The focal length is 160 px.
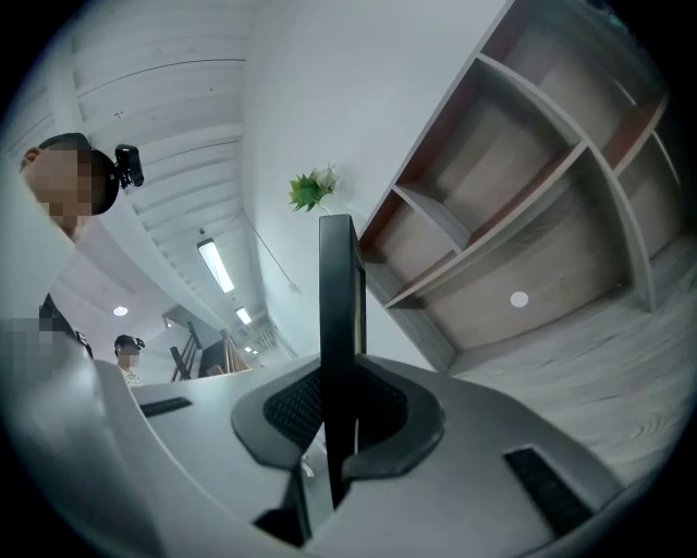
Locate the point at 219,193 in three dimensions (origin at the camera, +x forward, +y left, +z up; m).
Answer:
(1.427, 1.405, 0.898)

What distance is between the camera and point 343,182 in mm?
588

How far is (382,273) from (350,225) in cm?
52.7

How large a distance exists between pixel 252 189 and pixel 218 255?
0.918 meters

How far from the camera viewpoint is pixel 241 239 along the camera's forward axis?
7.181 ft

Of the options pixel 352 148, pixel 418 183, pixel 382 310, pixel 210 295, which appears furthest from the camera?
pixel 210 295

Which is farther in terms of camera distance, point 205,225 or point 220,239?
point 220,239

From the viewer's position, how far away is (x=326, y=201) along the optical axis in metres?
0.544

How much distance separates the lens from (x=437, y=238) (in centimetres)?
43.7

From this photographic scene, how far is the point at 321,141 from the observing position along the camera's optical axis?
0.554m

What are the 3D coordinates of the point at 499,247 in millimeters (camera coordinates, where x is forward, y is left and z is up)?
(324, -382, 68)

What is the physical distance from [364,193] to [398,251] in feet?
0.779

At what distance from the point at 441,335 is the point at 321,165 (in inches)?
33.10

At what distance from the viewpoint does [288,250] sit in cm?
126.7

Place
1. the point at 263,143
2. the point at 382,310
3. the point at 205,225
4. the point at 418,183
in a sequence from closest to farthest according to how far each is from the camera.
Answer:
the point at 418,183 < the point at 382,310 < the point at 263,143 < the point at 205,225

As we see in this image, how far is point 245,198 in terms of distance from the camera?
1574 mm

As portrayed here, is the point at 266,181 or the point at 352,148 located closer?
the point at 352,148

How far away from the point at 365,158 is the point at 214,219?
204.8 cm

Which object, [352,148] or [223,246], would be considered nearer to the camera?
[352,148]

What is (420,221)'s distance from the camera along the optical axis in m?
0.449

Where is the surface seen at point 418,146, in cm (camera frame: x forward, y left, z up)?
(25.4, -13.7, 24.7)

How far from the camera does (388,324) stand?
77.5 cm

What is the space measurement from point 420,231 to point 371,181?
0.232 meters
